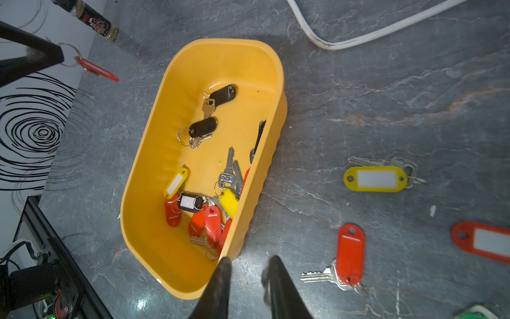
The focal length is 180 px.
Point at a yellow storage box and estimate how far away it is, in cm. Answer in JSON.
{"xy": [213, 63], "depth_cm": 23.0}
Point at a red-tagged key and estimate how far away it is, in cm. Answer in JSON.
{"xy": [349, 250], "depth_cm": 16.6}
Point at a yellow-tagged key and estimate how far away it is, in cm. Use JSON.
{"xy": [378, 178], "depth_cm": 16.5}
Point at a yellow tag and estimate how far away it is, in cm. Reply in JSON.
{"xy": [229, 203], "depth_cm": 22.2}
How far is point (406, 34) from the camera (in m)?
0.175
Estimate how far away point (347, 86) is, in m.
0.192
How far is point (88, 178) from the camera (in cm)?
39.8
